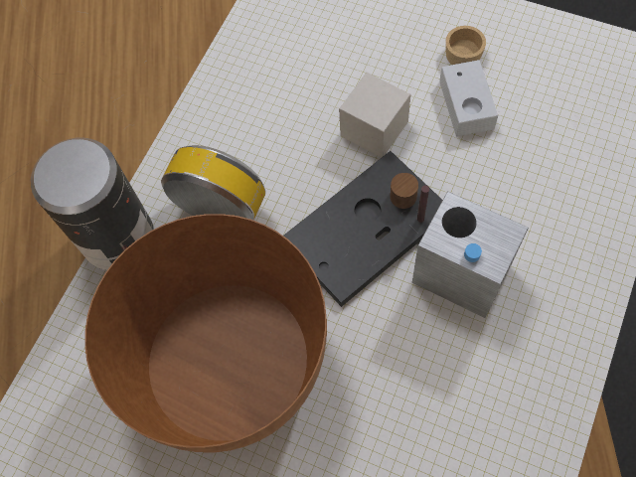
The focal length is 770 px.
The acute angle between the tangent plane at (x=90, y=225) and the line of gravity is 0°.
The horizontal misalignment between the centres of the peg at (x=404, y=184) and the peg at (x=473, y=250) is 9.7 cm.
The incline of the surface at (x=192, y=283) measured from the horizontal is 70°.
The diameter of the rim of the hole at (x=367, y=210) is 2.4 cm.
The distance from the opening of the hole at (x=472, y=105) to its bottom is 0.8 cm.
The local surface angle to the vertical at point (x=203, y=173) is 87°.
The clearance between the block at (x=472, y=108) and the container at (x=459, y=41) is 0.7 cm.
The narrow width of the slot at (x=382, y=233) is 0.6 cm.
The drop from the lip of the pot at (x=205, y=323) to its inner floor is 9.9 cm.
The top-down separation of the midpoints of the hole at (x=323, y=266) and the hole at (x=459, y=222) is 10.8 cm.
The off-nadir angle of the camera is 24°.
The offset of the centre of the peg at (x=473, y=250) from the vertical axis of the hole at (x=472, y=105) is 17.1 cm.
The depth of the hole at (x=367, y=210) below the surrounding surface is 0.7 cm.
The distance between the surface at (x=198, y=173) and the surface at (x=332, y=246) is 13.3 cm.
